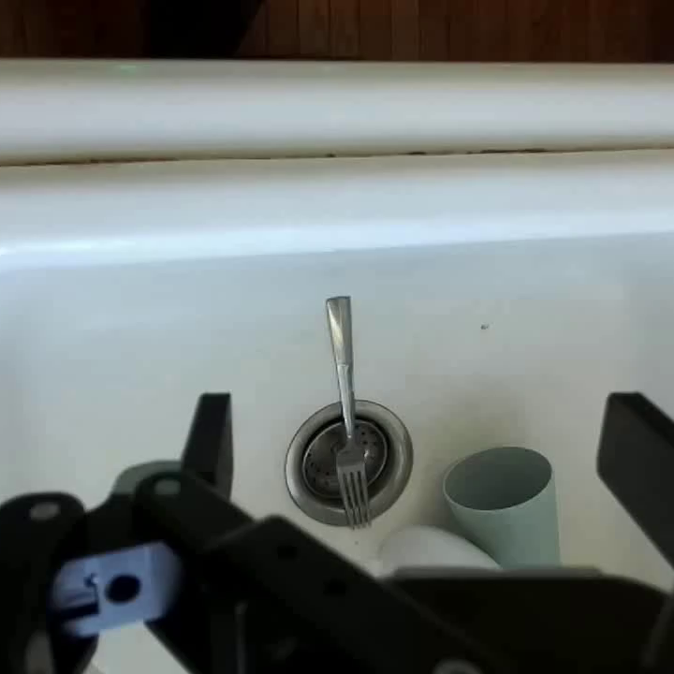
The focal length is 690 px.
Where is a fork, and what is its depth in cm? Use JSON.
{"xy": [344, 374], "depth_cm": 56.9}
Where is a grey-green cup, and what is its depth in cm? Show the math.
Position in the image: (509, 523)
Opposite edges: (451, 511), (556, 504)
Size in the image = sqrt((556 - 451)^2 + (511 - 504)^2) = 105 px
Real size: about 8.1 cm
Distance from the camera = focal length * real size / size in the image = 690 * 8.1 / 105 = 53.2 cm
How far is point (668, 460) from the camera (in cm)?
13.3
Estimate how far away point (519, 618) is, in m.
0.09
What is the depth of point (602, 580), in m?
0.10
